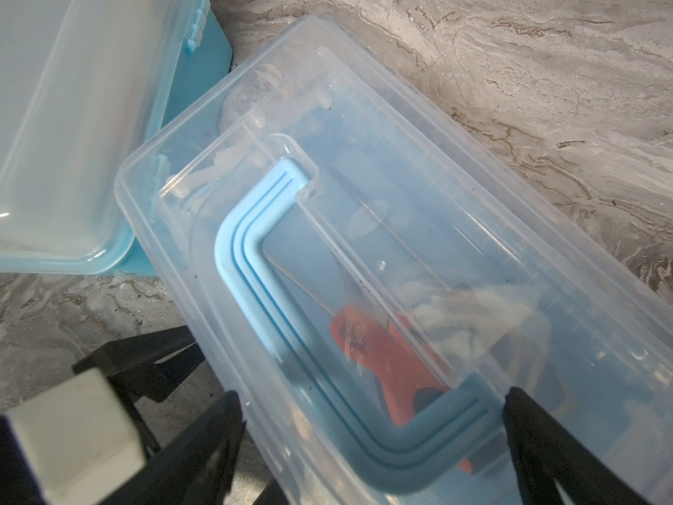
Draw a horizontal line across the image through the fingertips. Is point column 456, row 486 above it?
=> No
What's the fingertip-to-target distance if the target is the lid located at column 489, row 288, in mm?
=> Roughly 150 mm
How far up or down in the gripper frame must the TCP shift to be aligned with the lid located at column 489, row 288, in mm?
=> Down 34 mm
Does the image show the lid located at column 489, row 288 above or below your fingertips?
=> Above
